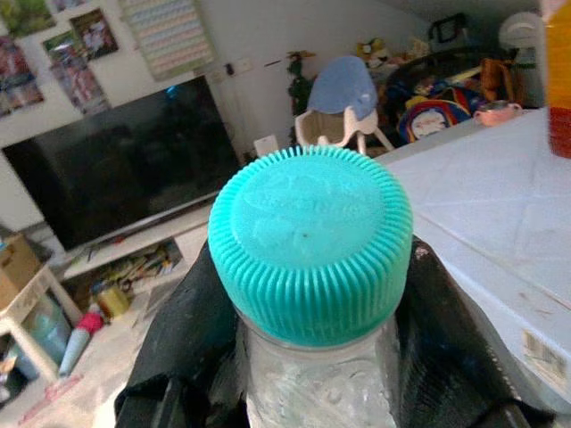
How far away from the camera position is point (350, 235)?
0.060 m

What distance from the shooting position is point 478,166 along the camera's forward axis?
493mm

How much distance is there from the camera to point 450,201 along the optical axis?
427 millimetres

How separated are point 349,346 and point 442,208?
0.393 metres

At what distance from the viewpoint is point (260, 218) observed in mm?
64

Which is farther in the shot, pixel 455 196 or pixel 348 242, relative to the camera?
pixel 455 196

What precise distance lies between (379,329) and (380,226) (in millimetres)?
20

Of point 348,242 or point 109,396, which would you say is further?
point 109,396

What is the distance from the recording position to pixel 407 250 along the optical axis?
0.063 m

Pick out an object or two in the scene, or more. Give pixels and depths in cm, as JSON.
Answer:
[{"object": "cap", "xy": [311, 243], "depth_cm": 6.0}]

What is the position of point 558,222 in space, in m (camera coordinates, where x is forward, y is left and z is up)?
(0.332, -0.252, -0.012)

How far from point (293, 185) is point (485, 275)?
28.8 cm

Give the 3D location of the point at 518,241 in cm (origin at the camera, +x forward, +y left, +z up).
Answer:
(32.4, -21.1, -2.8)

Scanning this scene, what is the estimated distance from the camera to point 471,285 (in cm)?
29.0

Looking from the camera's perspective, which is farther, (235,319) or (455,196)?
(455,196)

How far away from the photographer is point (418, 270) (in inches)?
2.75

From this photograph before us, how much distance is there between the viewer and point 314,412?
8.3cm

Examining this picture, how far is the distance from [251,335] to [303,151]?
0.037 metres
